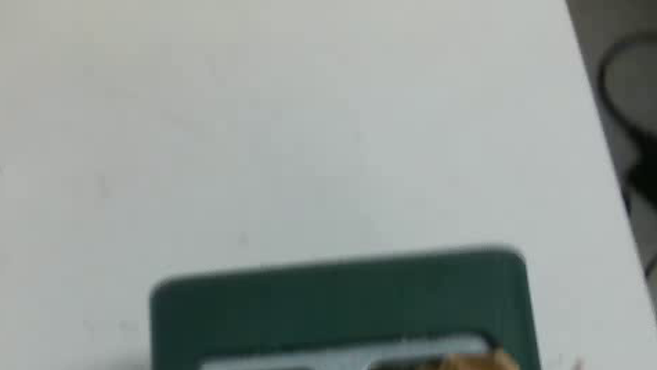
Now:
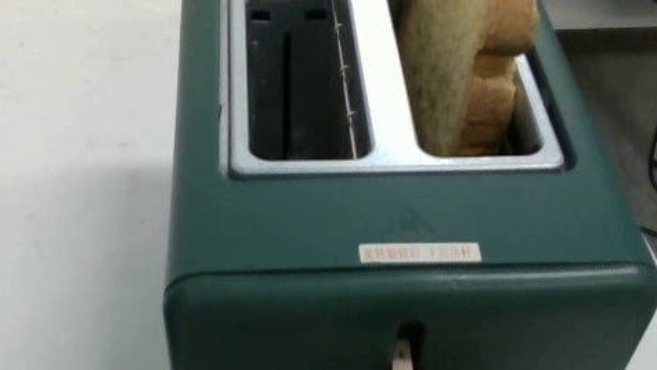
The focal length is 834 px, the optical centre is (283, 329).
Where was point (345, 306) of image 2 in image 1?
out of view
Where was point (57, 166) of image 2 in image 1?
[66, 366]
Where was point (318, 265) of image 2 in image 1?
out of view
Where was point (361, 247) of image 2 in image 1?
out of view
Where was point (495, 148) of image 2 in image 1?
out of view
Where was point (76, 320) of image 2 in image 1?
out of view
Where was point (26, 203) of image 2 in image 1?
out of view
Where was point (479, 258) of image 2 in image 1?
out of view
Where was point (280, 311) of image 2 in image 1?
out of view
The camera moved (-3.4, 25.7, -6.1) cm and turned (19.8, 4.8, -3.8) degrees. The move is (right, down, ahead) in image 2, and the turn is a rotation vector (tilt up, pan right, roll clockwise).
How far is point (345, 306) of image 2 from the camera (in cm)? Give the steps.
Same point in image 1: out of view, so can't triangulate
Depth ≈ 21.1 cm
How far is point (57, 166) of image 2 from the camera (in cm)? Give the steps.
Same point in image 1: (66, 366)
Lens distortion: small
Corrected for the turn = (66, 366) rotated by (-19.8, -4.8, 3.8) degrees = (-44, 658)
Shift in y = 658 - 166 = 492 px
Pixels from centre = 658 - 329 = 329 px
Depth = (focal length × move down - pixels from centre × move ahead) / shift = (834 × 25.7 - 329 × (-6.1)) / 492 = (21433.8 - (-2006.9)) / 492 = 23440.7 / 492 = 47.6 cm
